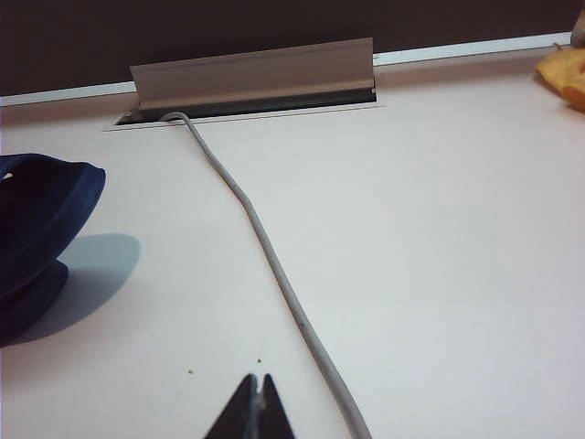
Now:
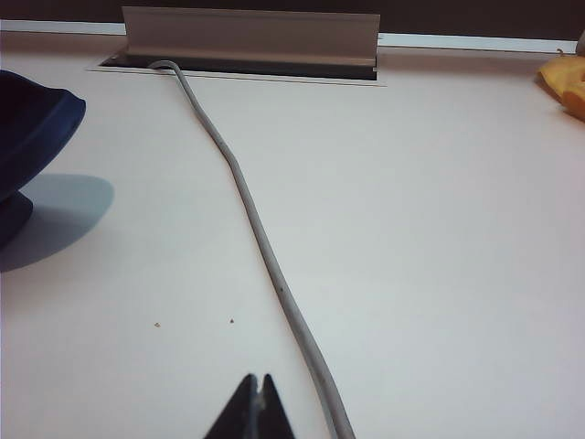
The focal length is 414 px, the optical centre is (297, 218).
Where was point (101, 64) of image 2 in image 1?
[116, 123]
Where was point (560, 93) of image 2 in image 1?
[560, 88]
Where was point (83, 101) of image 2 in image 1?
[103, 171]
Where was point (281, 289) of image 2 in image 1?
[302, 324]
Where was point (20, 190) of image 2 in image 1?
[57, 258]
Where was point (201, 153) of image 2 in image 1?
[216, 197]
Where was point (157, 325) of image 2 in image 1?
[190, 371]
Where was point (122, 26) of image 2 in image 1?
[132, 83]
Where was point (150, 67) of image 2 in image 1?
[161, 120]
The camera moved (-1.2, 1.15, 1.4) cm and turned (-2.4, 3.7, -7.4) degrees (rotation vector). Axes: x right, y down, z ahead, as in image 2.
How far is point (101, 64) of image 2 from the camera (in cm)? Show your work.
Match in image 1: (116, 123)
Lens distortion: small
With the camera's turn undone = (116, 123) rotated by (2.4, -3.7, 7.4) degrees = (97, 76)
Shift in y = 76 - 64 = 12 px
Pixels from centre = 76 - 218 = -142 px
Depth = (focal length · move down - pixels from centre · move ahead) / shift = (414 · 1.15 - (-142) · 1.4) / 12 = (476.1 - (-198.8)) / 12 = 674.9 / 12 = 56.2 cm
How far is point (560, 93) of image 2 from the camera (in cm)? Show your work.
Match in image 1: (560, 88)
Lens distortion: small
With the camera's turn undone = (560, 88) rotated by (2.4, -3.7, 7.4) degrees = (542, 107)
Shift in x = 542 - 560 = -18 px
Pixels from centre = 542 - 297 = 245 px
Depth = (focal length · move right - pixels from centre · move ahead) / shift = (414 · (-1.2) - 245 · 1.4) / (-18) = (-496.8 - 343) / (-18) = -839.8 / (-18) = 46.7 cm
